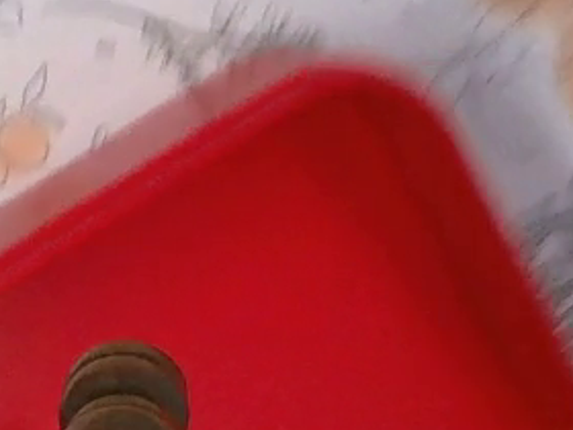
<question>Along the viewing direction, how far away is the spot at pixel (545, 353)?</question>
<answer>roughly 0.190 m</answer>
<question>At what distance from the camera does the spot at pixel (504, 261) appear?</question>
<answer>roughly 0.184 m</answer>
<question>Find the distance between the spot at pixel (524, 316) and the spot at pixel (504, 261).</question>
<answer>roughly 0.014 m</answer>
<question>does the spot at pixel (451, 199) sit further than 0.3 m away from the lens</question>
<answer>no</answer>
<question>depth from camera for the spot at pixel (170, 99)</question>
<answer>roughly 0.205 m</answer>
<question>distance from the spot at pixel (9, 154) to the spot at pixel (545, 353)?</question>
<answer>roughly 0.123 m</answer>
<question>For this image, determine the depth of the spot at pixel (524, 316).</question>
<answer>roughly 0.190 m</answer>
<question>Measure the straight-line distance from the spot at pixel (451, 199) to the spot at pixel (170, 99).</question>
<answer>roughly 0.066 m</answer>
